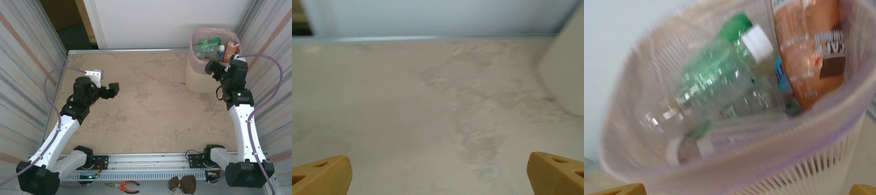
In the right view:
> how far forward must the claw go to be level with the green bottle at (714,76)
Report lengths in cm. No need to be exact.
Approx. 16 cm
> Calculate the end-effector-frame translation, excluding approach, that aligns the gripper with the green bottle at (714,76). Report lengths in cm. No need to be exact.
Left: 4 cm and up: 1 cm
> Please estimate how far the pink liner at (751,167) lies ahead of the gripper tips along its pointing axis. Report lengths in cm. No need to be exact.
Approx. 5 cm
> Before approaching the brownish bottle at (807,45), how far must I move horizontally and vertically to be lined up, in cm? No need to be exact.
Right: 5 cm and up: 5 cm
